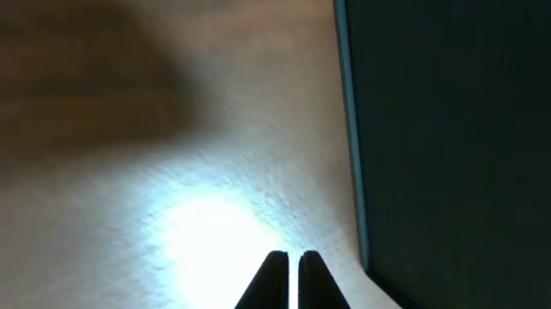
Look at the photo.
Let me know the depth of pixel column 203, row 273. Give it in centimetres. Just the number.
14
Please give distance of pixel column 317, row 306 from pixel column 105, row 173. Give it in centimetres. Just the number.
8
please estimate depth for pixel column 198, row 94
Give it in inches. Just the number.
5
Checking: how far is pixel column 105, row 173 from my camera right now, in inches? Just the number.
5
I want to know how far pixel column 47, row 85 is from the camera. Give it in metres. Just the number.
0.10
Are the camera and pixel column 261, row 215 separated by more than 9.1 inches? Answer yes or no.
no
